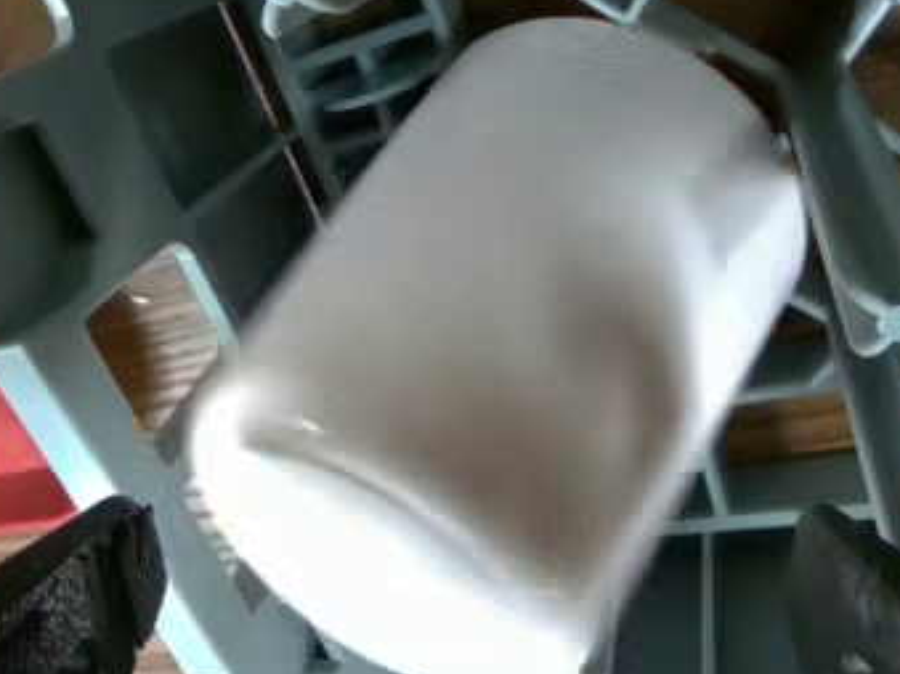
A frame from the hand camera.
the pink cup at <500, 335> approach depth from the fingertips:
1.6 centimetres.
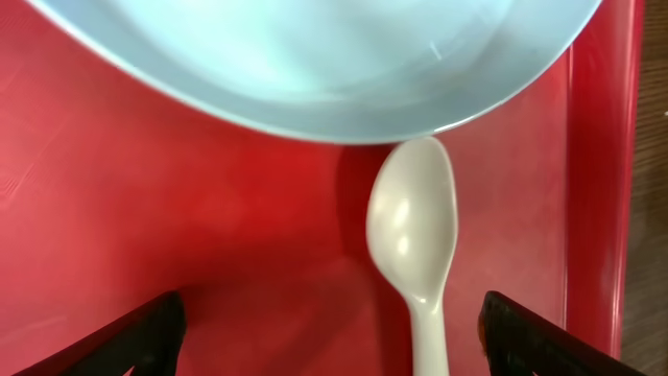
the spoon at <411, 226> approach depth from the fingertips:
2.1 centimetres.
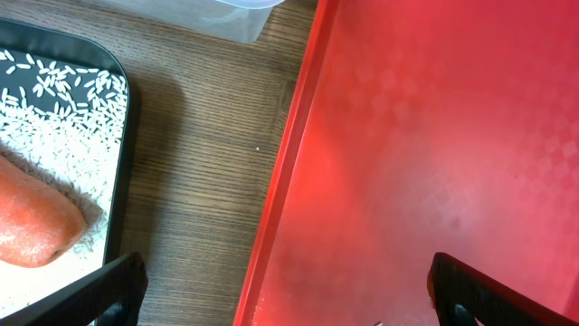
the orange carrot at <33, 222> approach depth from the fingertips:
4.6 centimetres.
